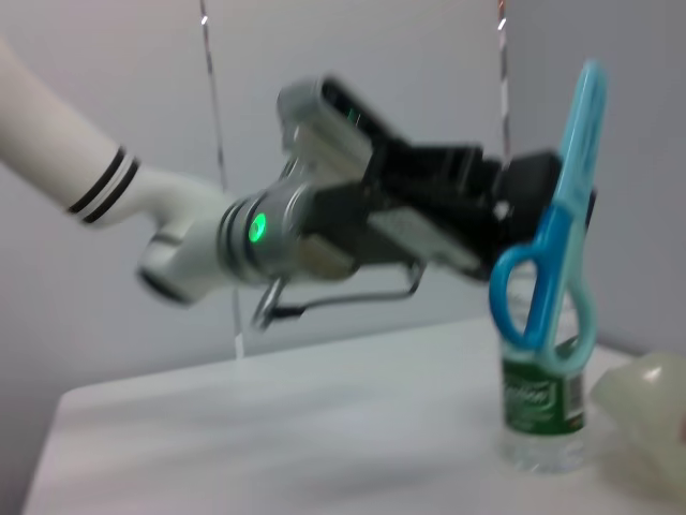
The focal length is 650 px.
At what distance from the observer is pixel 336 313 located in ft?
2.917

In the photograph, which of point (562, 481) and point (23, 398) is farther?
point (23, 398)

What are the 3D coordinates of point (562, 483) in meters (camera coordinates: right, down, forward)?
(0.148, 0.157, 0.457)

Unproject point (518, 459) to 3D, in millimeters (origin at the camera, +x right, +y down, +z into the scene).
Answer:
(124, 148, 482)

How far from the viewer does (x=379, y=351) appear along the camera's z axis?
820 millimetres

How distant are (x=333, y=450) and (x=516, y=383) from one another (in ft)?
0.544

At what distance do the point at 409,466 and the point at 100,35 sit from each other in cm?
58.8

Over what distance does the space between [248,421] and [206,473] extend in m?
0.107

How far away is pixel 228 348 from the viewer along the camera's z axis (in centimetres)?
85.1

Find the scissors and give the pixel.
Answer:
(554, 241)

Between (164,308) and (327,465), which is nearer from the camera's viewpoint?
(327,465)

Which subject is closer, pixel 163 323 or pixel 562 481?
pixel 562 481

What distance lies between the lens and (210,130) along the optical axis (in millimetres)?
802

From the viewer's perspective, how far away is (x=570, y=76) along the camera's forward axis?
2.555 ft

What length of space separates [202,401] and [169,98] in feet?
1.186

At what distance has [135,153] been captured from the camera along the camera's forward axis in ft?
2.558

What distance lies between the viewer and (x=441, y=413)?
60.0 centimetres

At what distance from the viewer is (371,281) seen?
2.947ft
